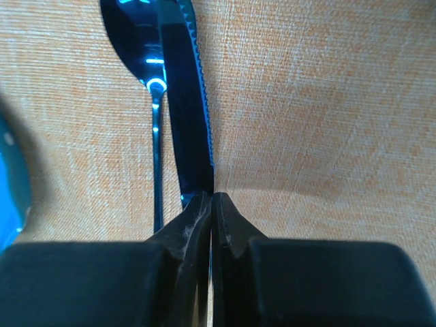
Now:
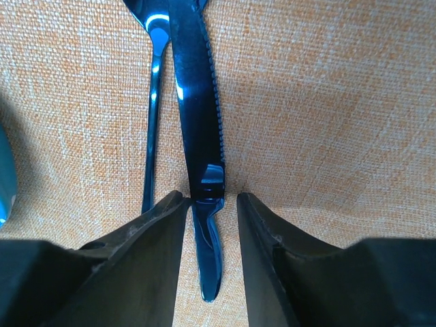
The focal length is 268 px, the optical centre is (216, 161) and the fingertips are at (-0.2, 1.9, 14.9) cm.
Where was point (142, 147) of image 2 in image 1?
[141, 160]
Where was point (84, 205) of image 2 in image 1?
[91, 214]
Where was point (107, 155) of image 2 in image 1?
[110, 168]
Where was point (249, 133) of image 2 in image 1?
[240, 133]
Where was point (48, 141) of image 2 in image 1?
[58, 157]
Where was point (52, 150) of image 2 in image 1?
[62, 166]
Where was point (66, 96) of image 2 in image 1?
[74, 117]
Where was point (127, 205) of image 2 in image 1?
[129, 213]
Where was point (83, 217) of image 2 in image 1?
[90, 226]
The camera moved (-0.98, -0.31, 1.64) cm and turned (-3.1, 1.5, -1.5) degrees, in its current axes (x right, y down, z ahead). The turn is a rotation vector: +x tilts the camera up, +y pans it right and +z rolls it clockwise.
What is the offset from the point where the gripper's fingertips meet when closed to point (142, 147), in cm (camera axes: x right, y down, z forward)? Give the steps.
Match in image 1: (141, 160)
Lens distortion: small
With the camera's turn undone = (141, 160) rotated by (3.1, -1.5, 1.5) degrees = (133, 143)
Shift in x = 133 - 142 = -9 px, too small to triangulate
Depth by eye ~ 14.5 cm
Right of the camera = (x - centre x) * depth / focal length = (142 - 216) * 14.5 / 268 = -4.0 cm
Down from the camera = (y - centre y) * depth / focal length = (147 - 161) * 14.5 / 268 = -0.8 cm
From the fingertips = (right, down, depth) - fingertips = (-4.0, -0.8, 14.5) - (-0.2, 1.9, 14.9) = (-3.8, -2.7, -0.4) cm
Would closing now pinch that exact spot? no
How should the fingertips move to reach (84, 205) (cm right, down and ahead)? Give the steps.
Match in image 1: (91, 214)
Lens distortion: small
With the camera's turn undone = (91, 214) rotated by (3.1, -1.5, 1.5) degrees = (82, 196)
Shift in y = 196 - 205 = -9 px, too small to triangulate
Depth by eye ~ 17.4 cm
Right of the camera = (x - centre x) * depth / focal length = (84 - 216) * 17.4 / 268 = -8.6 cm
Down from the camera = (y - centre y) * depth / focal length = (205 - 161) * 17.4 / 268 = 2.9 cm
From the fingertips = (right, down, depth) - fingertips = (-8.6, 2.9, 17.4) - (-0.2, 1.9, 14.9) = (-8.4, 1.0, 2.5) cm
Would closing now pinch that exact spot? no
